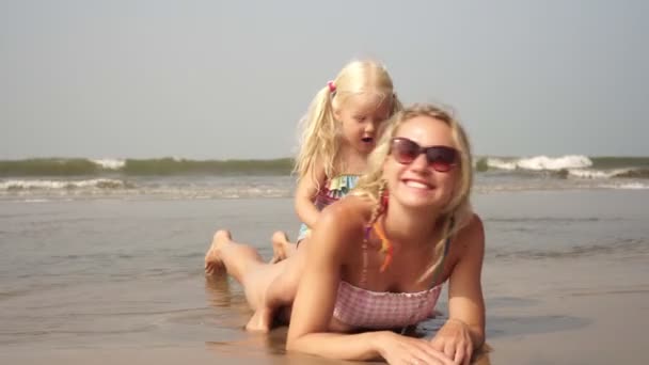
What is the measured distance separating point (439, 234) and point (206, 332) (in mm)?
1300

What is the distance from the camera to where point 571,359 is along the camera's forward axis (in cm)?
316

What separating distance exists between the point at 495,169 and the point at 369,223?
30048 mm

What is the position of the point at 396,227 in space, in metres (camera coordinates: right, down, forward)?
(0.28, 0.18, 3.13)

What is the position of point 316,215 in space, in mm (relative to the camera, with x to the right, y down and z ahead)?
(-44, 180, 4441)

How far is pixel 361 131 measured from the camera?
15.4ft

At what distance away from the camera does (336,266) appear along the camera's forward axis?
3059mm

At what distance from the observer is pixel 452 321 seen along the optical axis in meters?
3.12

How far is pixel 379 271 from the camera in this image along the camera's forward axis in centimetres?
324

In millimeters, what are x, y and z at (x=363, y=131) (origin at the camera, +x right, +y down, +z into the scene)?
(227, -296, 4676)

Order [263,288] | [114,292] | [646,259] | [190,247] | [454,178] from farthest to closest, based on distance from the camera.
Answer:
1. [190,247]
2. [646,259]
3. [114,292]
4. [263,288]
5. [454,178]

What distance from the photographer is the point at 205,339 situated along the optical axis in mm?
3613

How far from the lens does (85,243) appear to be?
24.3ft

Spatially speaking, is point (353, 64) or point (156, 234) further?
point (156, 234)

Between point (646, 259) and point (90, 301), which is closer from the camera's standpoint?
point (90, 301)

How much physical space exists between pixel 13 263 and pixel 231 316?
2.73 m

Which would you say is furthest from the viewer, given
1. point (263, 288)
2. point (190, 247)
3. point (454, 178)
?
point (190, 247)

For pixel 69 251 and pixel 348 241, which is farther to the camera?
pixel 69 251

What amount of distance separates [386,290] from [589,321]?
48.4 inches

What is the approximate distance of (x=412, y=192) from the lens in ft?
9.82

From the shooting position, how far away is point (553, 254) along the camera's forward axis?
21.7 feet

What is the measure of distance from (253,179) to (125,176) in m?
5.56

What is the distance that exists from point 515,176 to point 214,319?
70.4 ft
